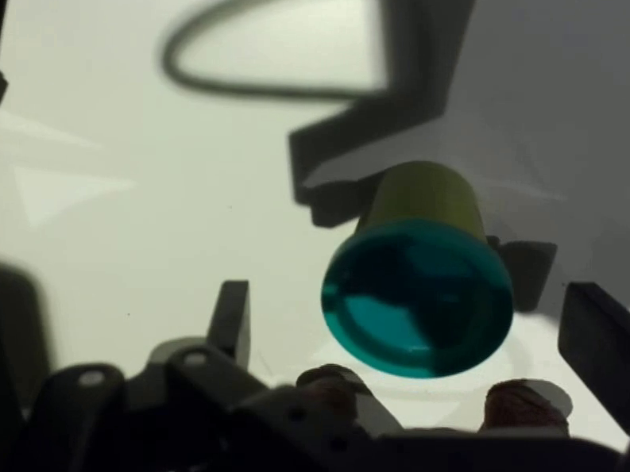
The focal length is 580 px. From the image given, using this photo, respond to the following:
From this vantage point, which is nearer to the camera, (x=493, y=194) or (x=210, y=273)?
(x=493, y=194)

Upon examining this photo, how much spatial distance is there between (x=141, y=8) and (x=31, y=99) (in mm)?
60

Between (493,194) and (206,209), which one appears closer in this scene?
(493,194)

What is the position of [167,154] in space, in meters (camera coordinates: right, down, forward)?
(-0.054, -0.030, 0.212)

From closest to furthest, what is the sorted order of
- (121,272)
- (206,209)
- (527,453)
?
1. (527,453)
2. (206,209)
3. (121,272)

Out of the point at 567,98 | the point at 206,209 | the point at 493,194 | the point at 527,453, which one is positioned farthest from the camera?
the point at 206,209

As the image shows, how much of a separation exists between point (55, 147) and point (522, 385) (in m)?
0.206

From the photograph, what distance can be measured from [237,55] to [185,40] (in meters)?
0.018

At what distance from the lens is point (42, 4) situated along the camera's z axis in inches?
7.45

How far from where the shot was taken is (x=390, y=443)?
9.4 centimetres

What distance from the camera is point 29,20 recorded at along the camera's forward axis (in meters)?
0.193

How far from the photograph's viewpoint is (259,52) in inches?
7.26

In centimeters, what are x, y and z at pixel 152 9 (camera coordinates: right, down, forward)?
(-5.2, -7.2, 18.3)

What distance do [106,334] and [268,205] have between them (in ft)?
0.378

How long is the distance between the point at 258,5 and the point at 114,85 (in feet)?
0.200

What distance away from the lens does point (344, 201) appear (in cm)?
20.8

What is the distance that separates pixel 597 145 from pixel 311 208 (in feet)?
0.311

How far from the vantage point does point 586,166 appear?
184mm

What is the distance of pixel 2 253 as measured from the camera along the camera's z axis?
25.7cm

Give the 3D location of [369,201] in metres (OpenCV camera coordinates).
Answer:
(0.019, -0.012, 0.207)

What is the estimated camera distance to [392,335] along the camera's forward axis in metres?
0.173

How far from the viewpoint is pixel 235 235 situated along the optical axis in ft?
0.741

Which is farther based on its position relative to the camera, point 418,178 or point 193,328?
point 193,328
